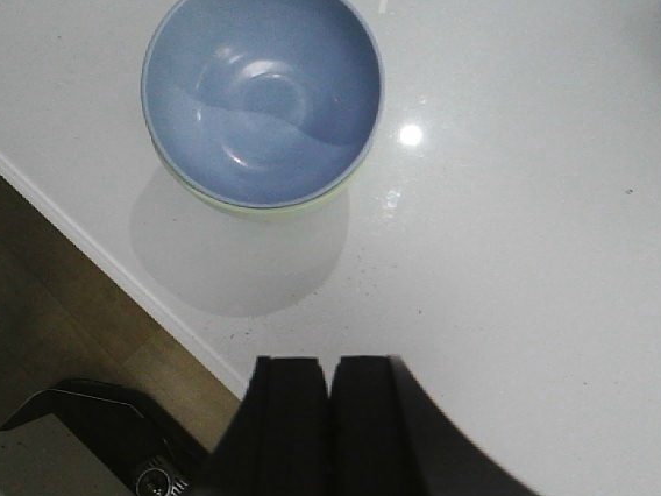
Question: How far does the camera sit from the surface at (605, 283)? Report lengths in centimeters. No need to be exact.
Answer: about 37 centimeters

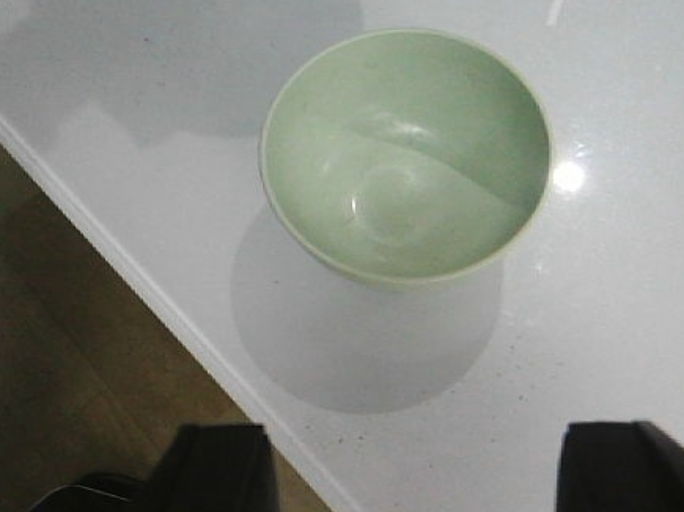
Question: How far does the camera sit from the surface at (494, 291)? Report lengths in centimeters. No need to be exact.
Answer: about 38 centimeters

